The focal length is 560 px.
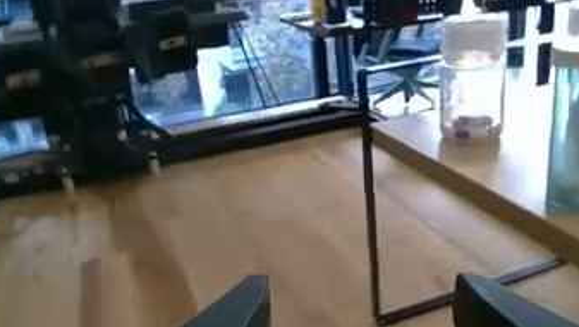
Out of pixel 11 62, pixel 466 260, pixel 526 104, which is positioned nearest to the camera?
pixel 526 104

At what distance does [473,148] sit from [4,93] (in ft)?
1.76

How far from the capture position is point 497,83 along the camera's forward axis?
0.923 ft

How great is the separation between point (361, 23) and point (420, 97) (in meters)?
1.42

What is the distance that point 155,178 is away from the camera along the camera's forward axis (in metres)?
0.72

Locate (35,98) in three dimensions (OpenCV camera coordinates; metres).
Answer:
(-0.278, -0.070, 0.631)

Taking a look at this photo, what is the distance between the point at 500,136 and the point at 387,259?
0.668ft

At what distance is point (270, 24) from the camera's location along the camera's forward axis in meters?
3.74

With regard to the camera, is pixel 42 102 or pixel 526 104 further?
pixel 42 102

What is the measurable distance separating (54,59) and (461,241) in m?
0.44

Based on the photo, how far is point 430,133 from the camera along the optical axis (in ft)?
1.03

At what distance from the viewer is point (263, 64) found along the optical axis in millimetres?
3817

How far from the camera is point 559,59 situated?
19.5cm

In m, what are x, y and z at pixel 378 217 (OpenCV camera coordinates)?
(0.089, 0.054, 0.545)

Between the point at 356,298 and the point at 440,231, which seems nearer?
the point at 356,298

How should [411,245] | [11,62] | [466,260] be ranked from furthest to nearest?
[11,62], [411,245], [466,260]

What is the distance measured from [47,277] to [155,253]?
0.10 meters

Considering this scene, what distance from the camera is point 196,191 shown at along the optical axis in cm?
65.8

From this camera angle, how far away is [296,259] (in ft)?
1.61

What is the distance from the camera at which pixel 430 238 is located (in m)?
0.50

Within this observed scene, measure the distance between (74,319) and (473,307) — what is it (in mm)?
410

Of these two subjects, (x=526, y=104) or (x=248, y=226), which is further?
(x=248, y=226)

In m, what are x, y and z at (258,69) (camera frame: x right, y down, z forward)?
(-0.201, -0.623, 3.816)
